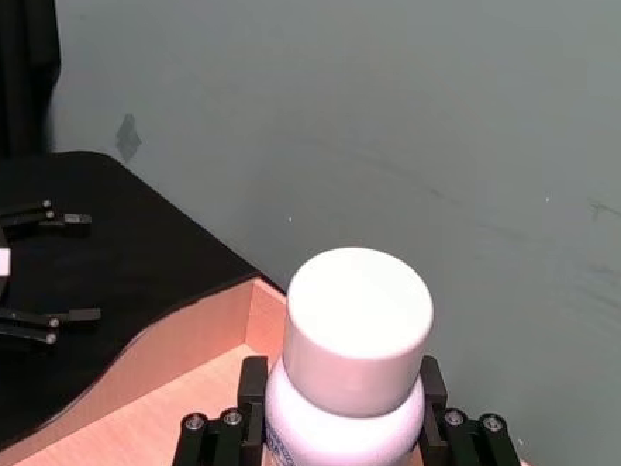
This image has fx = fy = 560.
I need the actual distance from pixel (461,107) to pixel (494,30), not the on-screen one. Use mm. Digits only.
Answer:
61
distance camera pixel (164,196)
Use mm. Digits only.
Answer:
758
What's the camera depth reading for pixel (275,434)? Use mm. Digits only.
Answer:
140
